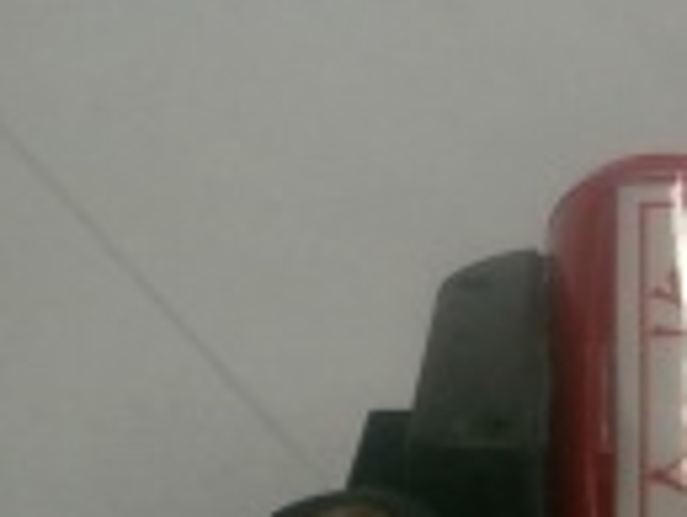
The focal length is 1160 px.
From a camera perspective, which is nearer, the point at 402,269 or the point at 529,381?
the point at 529,381

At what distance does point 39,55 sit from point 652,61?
0.413 ft

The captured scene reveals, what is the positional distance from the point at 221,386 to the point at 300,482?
0.076 feet

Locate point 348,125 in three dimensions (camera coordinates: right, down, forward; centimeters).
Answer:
(0.2, -2.7, 23.7)

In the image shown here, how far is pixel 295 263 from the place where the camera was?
223 mm

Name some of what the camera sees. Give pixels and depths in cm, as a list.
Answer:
- red stamp (663, 418): 8.9 cm

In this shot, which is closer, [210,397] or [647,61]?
[210,397]

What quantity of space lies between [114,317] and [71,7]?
0.074 metres

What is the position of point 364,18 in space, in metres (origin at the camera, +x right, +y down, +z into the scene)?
(0.006, -0.051, 0.250)

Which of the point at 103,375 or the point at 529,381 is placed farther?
the point at 103,375

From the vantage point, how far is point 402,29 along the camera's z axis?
247 mm

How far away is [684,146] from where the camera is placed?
0.744ft

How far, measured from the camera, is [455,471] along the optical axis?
0.076 m

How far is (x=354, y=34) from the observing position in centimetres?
24.8

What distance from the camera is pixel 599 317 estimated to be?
95 mm

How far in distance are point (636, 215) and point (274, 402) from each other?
0.398 ft

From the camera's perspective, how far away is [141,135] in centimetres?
24.0

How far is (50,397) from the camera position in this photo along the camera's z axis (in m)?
0.215
